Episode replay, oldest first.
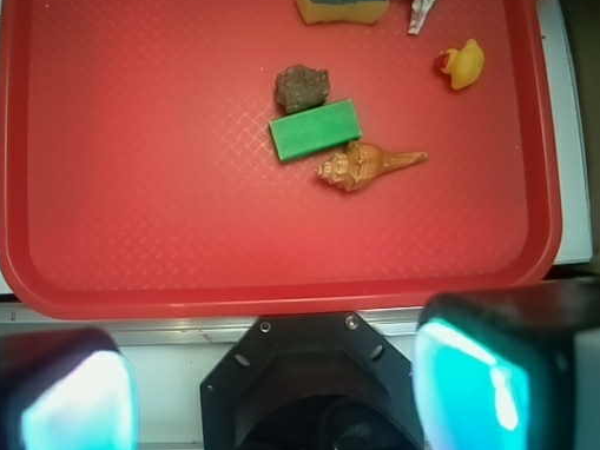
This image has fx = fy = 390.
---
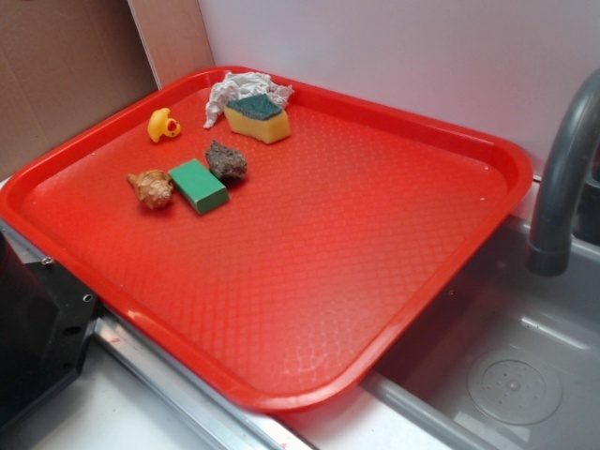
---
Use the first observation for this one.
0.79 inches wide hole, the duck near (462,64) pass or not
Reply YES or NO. NO
